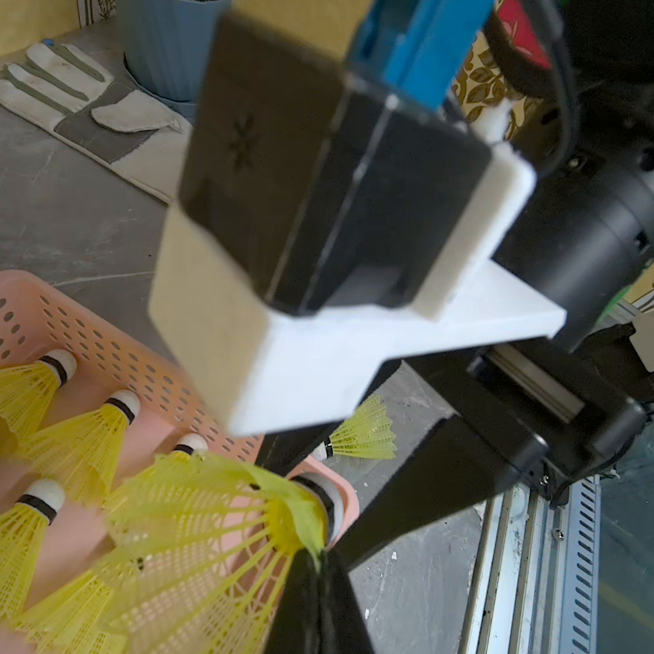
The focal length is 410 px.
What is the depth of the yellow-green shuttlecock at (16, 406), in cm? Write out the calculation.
Physical size ≈ 4.7 cm
Edges: (5, 368), (26, 436)
Size in pixels = √((26 - 5)² + (436 - 368)²) = 71 px
Depth = focal length × physical size / size in pixels = 410 × 4.7 / 71 = 27.1 cm
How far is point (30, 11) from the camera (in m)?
0.52
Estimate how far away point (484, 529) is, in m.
0.41
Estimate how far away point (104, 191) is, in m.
0.45
